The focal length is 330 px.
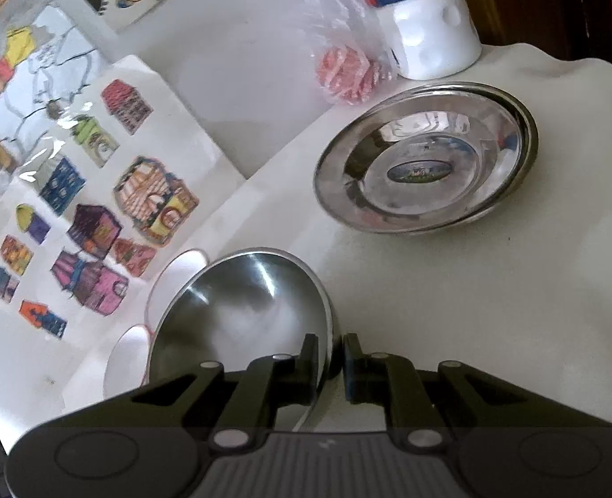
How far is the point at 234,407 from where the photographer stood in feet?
0.220

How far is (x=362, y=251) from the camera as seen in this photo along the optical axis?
0.239m

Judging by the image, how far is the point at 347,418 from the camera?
17.0cm

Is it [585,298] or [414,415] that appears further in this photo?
[585,298]

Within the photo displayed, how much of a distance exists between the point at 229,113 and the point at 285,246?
0.190 meters

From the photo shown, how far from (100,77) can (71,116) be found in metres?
0.053

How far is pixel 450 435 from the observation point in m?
0.052

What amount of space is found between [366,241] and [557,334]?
0.148 m

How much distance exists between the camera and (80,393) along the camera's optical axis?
0.364 metres

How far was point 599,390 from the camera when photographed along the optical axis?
3.89 inches

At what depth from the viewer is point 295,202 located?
1.059 ft

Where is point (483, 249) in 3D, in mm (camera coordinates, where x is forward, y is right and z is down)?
(184, 109, -1)

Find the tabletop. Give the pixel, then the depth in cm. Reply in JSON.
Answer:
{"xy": [525, 287], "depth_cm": 15.4}

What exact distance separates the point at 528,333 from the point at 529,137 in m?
0.125

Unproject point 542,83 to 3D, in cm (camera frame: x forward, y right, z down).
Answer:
(22.3, 21.9, -16.1)

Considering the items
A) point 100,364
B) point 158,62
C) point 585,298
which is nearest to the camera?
point 585,298

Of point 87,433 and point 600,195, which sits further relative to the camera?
point 600,195

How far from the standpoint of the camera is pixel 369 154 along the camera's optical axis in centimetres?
26.9
